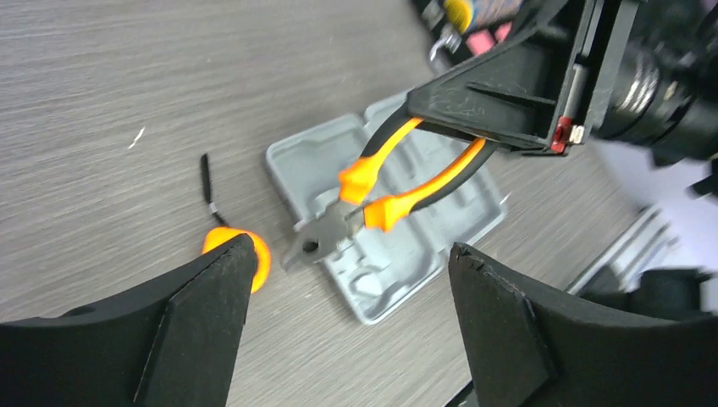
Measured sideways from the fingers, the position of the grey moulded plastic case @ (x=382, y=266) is 3 centimeters to the right.
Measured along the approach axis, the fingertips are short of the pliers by 5 centimeters.
